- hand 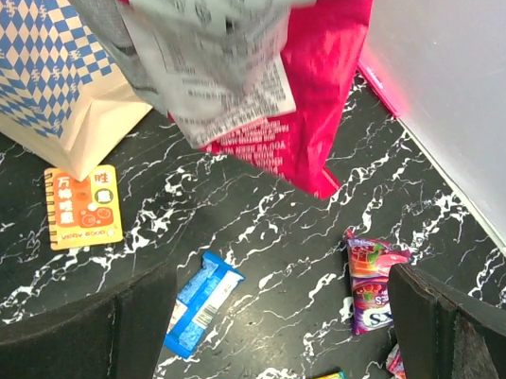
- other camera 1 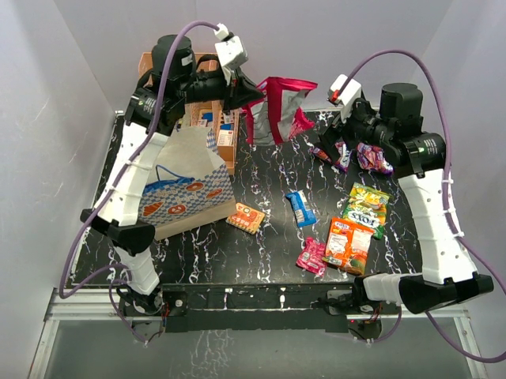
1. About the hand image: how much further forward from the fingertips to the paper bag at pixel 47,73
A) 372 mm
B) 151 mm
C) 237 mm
C
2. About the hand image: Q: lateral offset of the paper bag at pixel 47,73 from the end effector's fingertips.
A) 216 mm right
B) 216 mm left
B
